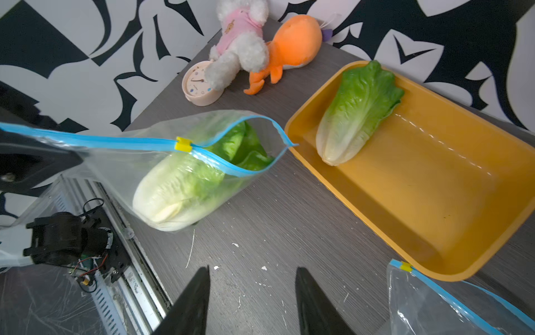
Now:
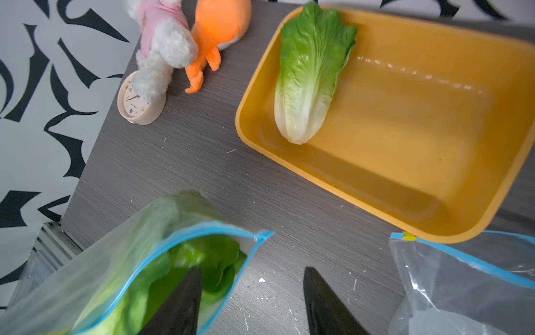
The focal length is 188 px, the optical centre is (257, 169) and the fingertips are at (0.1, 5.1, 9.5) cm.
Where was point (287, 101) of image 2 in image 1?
[333, 127]
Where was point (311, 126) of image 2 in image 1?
[346, 153]
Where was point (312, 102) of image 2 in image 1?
[354, 134]
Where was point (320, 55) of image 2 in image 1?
[371, 101]
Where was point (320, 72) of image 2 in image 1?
[367, 114]
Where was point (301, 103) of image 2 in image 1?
[345, 132]
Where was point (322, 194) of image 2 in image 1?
[338, 213]
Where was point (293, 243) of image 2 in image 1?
[301, 245]
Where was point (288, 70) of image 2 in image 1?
[341, 104]
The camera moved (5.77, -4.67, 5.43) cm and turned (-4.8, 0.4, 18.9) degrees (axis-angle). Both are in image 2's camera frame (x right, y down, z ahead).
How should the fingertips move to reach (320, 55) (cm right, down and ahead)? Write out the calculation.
Match in image 1: (371, 101)
Lens distortion: small, but non-square pixels can throw off triangulation
Depth ≈ 25.8 cm
Right of the camera ≈ 8.7 cm
Down from the camera ≈ -14.6 cm
From the fingertips = (right, down, depth) - fingertips = (8.7, -14.6, 25.8) - (0.1, 5.1, 9.5) = (8.6, -19.7, 16.3) cm
Between the fingers? no
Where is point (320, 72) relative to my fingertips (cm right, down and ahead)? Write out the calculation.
Match in image 1: (367, 114)
Lens distortion: small, but non-square pixels can throw off triangulation
Depth ≈ 26.0 cm
Right of the camera ≈ 8.7 cm
Down from the camera ≈ -12.5 cm
From the fingertips = (right, down, depth) - fingertips = (8.7, -12.5, 26.0) - (0.1, 5.1, 9.5) = (8.6, -17.6, 16.5) cm
Between the fingers? no
